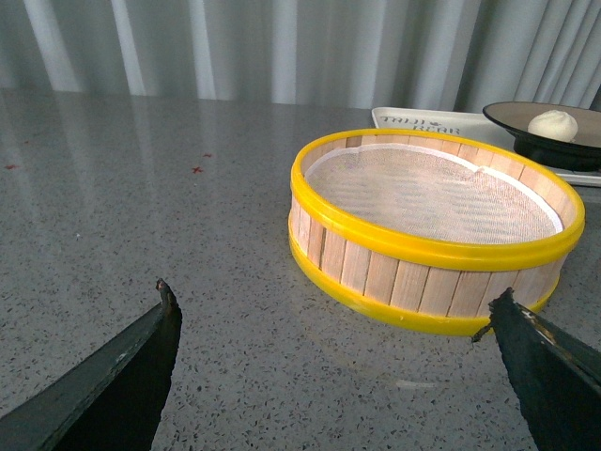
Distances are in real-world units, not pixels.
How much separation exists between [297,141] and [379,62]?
0.836ft

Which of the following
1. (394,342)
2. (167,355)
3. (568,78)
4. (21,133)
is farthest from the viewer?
(568,78)

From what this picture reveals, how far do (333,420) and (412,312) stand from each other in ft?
0.28

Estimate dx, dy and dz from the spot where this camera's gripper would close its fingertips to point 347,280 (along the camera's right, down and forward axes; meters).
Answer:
(0.023, 0.011, 0.146)

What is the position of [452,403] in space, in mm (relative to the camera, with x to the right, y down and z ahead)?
(81, 92, 198)

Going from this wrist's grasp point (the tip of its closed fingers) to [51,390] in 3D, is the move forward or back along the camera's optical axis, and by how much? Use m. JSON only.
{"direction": "back", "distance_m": 0.036}

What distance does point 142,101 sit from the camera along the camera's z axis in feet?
2.36

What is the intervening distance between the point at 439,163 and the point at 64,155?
446 millimetres

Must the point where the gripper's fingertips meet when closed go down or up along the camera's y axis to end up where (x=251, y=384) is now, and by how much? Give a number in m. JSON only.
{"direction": "down", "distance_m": 0.062}

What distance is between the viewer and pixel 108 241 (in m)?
0.31

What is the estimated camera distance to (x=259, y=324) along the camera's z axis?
240 millimetres

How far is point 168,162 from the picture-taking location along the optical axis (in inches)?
18.16

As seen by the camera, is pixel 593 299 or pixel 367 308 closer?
pixel 367 308

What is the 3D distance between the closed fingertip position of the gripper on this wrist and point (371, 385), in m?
0.12

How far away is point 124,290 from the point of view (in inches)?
10.27

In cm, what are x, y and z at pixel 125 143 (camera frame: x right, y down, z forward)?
(-24.0, -12.1, 51.1)

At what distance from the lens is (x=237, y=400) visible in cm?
19.4

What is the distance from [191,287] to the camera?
267 millimetres

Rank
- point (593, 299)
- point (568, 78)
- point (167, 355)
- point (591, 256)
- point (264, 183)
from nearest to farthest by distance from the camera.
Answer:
point (167, 355) < point (593, 299) < point (591, 256) < point (264, 183) < point (568, 78)

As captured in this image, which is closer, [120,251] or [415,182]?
[120,251]

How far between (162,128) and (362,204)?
0.39 m

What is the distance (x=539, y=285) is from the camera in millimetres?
236

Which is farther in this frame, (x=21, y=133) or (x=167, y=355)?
(x=21, y=133)

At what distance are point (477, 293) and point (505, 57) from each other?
624 mm

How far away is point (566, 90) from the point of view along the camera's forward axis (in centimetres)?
68.9

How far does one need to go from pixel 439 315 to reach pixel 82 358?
0.21m

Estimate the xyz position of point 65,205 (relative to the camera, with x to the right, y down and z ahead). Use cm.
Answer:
(-22.7, -2.5, 35.9)
